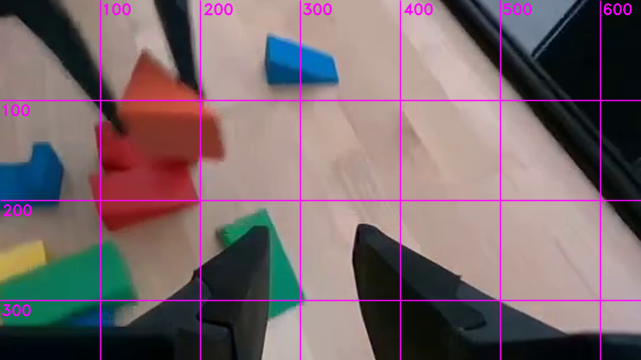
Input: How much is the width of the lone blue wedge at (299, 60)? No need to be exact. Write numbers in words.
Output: Three centimetres
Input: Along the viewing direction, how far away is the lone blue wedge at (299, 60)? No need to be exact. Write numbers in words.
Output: Thirty-three centimetres
